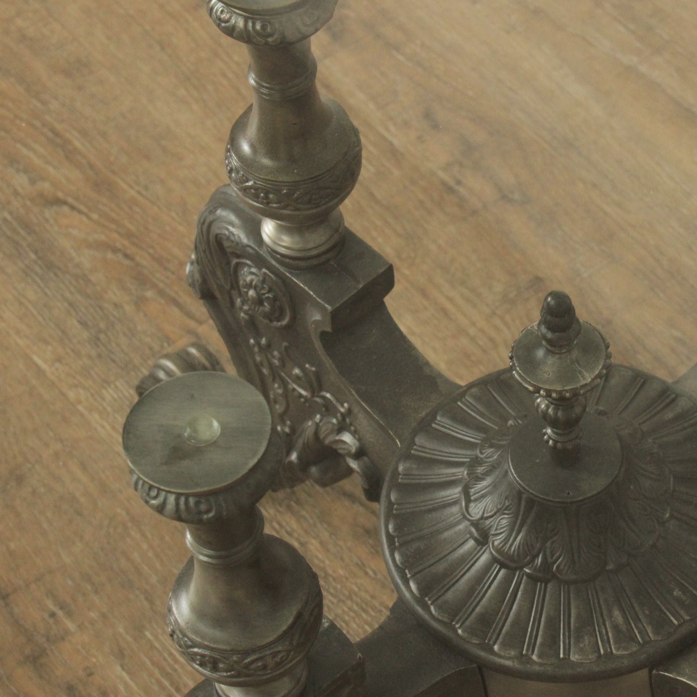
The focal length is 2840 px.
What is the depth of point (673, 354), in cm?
215.8
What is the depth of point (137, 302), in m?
2.202
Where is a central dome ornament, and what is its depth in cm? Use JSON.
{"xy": [567, 510], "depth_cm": 173.9}
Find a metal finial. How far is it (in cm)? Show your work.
Location: (560, 366)
Edges: (557, 290), (563, 449)
Size in the image = √((563 − 557)² + (449 − 290)²) = 159 px
Real size ≈ 9.2 cm
Distance = focal length × real size ÷ size in the image = 2840 × 9.2 ÷ 159 = 164.3 cm
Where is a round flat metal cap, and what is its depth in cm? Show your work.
Location: (197, 433)
Edges: (123, 452), (270, 412)
Size in the image = √((270 − 123)² + (452 − 412)²) = 152 px
Real size ≈ 8.4 cm
Distance = focal length × real size ÷ size in the image = 2840 × 8.4 ÷ 152 = 156.9 cm
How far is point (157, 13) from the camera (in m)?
2.373
